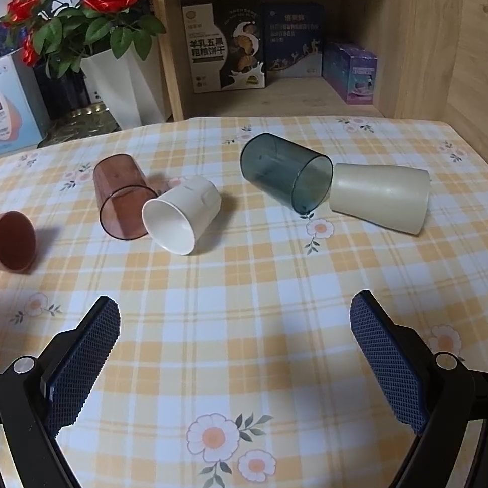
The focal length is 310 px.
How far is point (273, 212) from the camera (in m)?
0.352
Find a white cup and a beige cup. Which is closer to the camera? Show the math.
White cup: pixel (174, 227), depth ≈ 32.4 cm
Beige cup: pixel (386, 195), depth ≈ 28.7 cm
Compare the depths: 28.7 < 32.4
Answer: beige cup
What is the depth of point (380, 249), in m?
0.298
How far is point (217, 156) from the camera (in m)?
0.448
